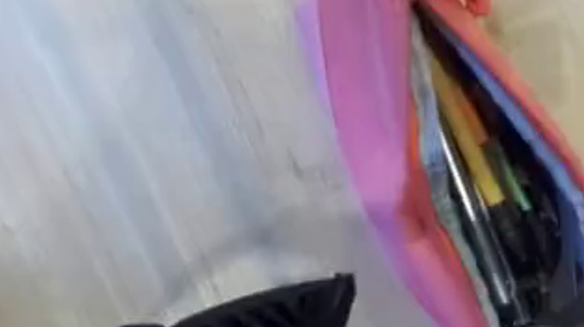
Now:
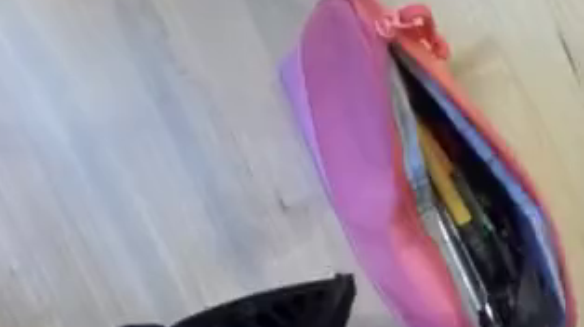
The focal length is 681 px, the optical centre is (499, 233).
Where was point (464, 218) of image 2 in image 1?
[495, 198]
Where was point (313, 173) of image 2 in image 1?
[332, 133]
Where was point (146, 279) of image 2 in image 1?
[147, 242]
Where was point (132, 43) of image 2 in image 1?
out of view
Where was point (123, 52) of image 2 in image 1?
out of view
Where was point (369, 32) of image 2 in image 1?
out of view
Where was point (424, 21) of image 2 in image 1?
out of view
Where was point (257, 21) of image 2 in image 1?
out of view
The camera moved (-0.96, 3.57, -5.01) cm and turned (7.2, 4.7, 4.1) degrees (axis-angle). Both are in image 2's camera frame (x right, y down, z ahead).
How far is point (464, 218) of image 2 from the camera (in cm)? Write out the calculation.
Same point in image 1: (495, 198)
Lens distortion: small
With the camera's turn undone = (495, 198) rotated by (-7.2, -4.7, -4.1) degrees = (439, 286)
Disparity in y = 286 - 218 = 68 px
Pixels from centre = 286 - 233 = 53 px
Depth = (focal length · move down - pixels from centre · move ahead) / disparity = (681 · 3.57 - 53 · (-5.01)) / 68 = (2431.17 - (-265.53)) / 68 = 2696.7 / 68 = 39.7 cm
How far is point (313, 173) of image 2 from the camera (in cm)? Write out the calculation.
Same point in image 1: (332, 133)
Lens distortion: small
With the camera's turn undone = (332, 133) rotated by (-7.2, -4.7, -4.1) degrees = (269, 232)
Disparity in y = 232 - 173 = 59 px
Pixels from centre = 232 - 233 = -1 px
Depth = (focal length · move down - pixels from centre · move ahead) / disparity = (681 · 3.57 - (-1) · (-5.01)) / 59 = (2431.17 - 5.01) / 59 = 2426.16 / 59 = 41.1 cm
